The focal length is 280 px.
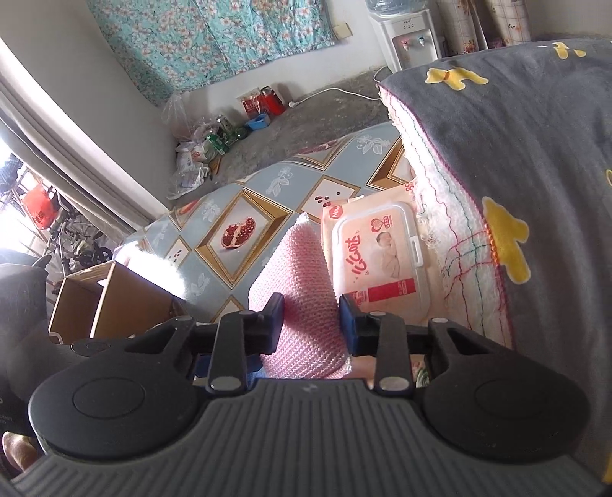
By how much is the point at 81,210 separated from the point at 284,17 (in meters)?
1.646

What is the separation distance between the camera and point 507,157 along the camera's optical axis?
0.209m

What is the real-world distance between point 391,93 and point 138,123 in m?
1.687

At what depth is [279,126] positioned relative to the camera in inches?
60.43

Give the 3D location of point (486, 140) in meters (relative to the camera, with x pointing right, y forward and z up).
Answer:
(0.167, 0.225, 0.087)

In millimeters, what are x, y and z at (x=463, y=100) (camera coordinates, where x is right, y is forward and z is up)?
(173, 266, 150)

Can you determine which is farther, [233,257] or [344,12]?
[344,12]

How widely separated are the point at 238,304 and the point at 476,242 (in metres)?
0.285

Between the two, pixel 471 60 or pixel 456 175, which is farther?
pixel 471 60

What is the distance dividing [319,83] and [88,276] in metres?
1.559

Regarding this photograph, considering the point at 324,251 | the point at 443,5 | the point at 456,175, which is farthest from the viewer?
the point at 443,5

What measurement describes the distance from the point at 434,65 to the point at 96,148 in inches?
62.28

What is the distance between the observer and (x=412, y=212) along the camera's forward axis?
24.2 cm

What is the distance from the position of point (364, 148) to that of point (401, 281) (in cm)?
24.3

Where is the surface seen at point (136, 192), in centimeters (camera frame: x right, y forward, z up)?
(-102.0, 146.5, 24.3)

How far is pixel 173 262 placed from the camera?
1.548 ft

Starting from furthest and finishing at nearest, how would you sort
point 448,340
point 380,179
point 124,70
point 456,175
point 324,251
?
point 124,70, point 380,179, point 324,251, point 456,175, point 448,340

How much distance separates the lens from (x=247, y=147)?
5.151ft

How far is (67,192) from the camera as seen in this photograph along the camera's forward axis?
1.217 meters

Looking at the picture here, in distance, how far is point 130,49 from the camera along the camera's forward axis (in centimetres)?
121.9

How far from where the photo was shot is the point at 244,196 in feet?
1.537

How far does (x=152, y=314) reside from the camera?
374mm

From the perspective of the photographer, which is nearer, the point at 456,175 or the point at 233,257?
the point at 456,175
